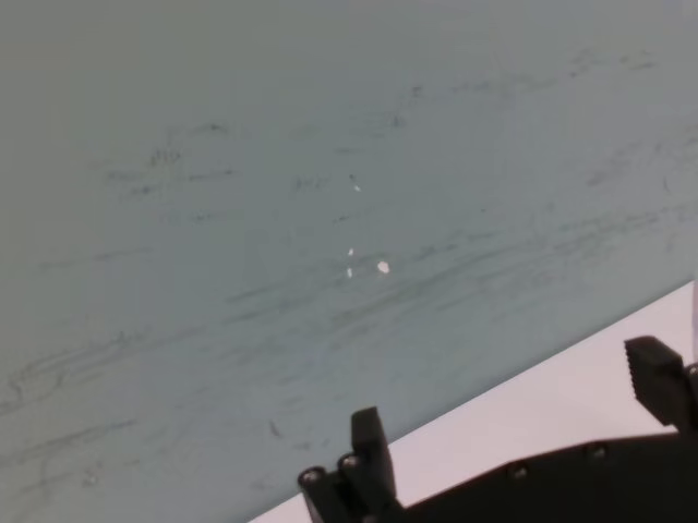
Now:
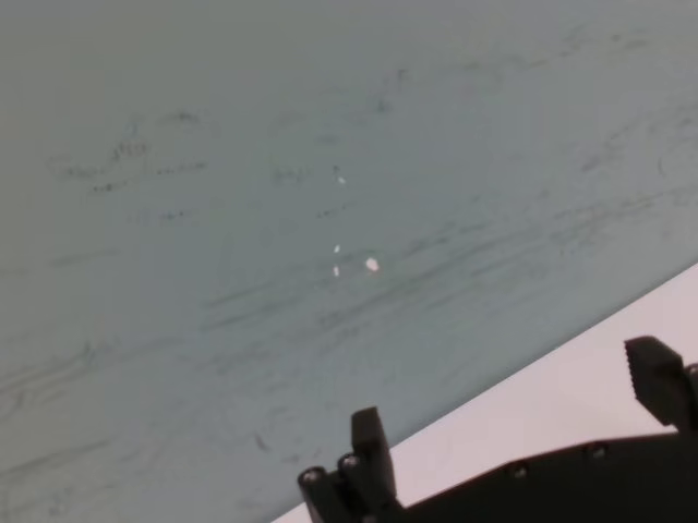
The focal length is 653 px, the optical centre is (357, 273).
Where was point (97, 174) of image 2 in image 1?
[135, 178]
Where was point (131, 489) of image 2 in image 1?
[154, 466]
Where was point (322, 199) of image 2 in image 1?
[337, 206]
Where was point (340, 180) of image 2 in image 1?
[356, 188]
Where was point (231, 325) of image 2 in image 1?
[250, 319]
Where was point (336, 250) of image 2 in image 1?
[350, 253]
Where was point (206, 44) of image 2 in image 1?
[237, 62]
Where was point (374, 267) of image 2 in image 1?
[385, 270]
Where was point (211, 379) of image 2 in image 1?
[230, 368]
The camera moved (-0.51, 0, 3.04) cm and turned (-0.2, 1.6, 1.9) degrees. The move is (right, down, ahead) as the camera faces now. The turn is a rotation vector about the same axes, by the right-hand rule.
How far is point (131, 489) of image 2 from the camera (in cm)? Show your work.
Match in image 1: (154, 466)
Lens distortion: small
Corrected for the turn = (154, 466) rotated by (0.2, -1.6, -1.9) degrees = (141, 472)
Disparity in y = 472 - 489 = -17 px
Pixels from centre = 472 - 273 = 199 px
Depth = (focal length · move down - pixels from centre · move ahead) / disparity = (653 · 0 - 199 · 3.04) / (-17) = (0 - 604.96) / (-17) = -604.96 / (-17) = 35.6 cm
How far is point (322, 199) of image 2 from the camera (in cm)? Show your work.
Match in image 1: (337, 206)
Lens distortion: small
Corrected for the turn = (337, 206) rotated by (0.2, -1.6, -1.9) degrees = (316, 205)
Disparity in x = 316 - 322 = -6 px, too small to triangulate
Depth ≈ 39.6 cm
